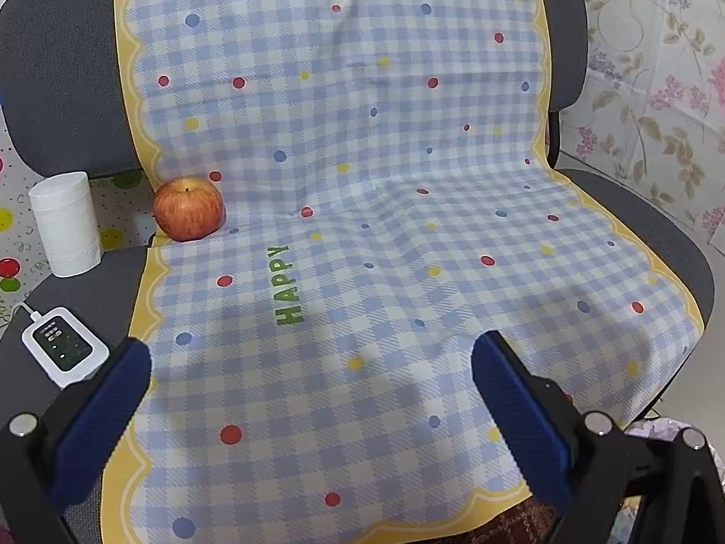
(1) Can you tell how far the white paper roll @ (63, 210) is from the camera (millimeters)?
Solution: The camera is 373 mm from the white paper roll @ (63, 210).
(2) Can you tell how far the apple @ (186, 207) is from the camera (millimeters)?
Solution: The camera is 426 mm from the apple @ (186, 207).
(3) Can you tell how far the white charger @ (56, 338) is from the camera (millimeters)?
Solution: The camera is 304 mm from the white charger @ (56, 338).
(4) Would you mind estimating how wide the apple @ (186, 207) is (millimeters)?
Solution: Around 81 mm, I'd say.
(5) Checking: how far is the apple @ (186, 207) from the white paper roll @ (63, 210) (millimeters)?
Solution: Straight line: 140 mm.
